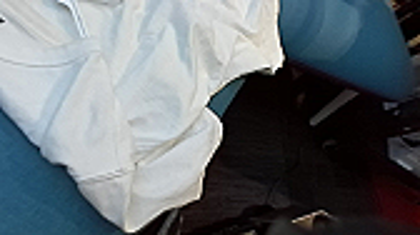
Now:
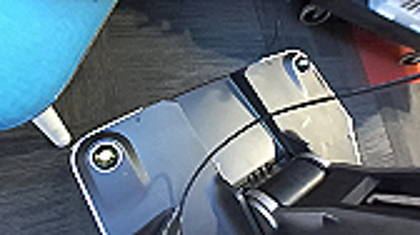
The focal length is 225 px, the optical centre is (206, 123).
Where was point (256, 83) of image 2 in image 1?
out of view
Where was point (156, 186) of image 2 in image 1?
out of view
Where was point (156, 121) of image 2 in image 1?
out of view
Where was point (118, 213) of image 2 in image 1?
out of view
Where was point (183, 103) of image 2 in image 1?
out of view
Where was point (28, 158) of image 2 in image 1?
out of view
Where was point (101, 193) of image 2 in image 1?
out of view
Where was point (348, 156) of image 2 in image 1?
out of view
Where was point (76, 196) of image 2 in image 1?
out of view
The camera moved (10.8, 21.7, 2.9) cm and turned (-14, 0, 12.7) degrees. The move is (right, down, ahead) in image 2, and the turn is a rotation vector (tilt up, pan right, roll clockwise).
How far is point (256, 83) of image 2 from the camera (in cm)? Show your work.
Same point in image 1: out of view, so can't triangulate
Estimated depth: about 56.7 cm
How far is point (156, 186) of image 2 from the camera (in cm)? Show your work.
Same point in image 1: out of view, so can't triangulate
Estimated depth: about 40.8 cm
